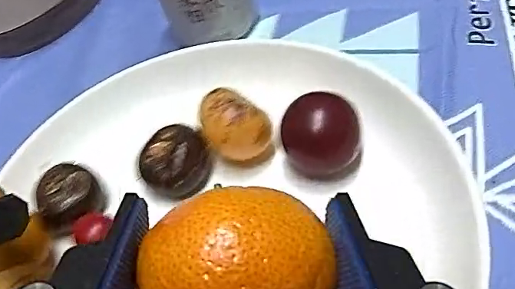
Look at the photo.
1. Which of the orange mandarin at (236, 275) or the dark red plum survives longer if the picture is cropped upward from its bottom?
The dark red plum
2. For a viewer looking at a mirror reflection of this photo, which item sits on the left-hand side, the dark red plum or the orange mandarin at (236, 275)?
The dark red plum
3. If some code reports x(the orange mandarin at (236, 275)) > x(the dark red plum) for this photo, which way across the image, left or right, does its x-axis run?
Left
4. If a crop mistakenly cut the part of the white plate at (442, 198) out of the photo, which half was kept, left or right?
Left
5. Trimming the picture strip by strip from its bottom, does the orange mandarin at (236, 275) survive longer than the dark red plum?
No
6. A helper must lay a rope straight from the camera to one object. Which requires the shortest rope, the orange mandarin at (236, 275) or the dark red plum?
The orange mandarin
